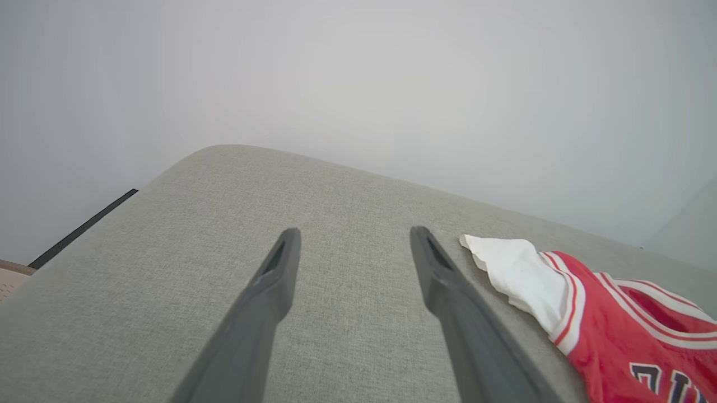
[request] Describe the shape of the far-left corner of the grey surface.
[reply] Rounded
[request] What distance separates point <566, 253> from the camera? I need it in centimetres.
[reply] 35.8 cm
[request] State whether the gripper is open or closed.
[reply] Open
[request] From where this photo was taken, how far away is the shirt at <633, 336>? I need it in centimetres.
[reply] 24.4 cm
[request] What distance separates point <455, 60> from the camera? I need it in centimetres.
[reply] 49.3 cm
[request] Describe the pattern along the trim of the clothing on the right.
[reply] Red and white stripes
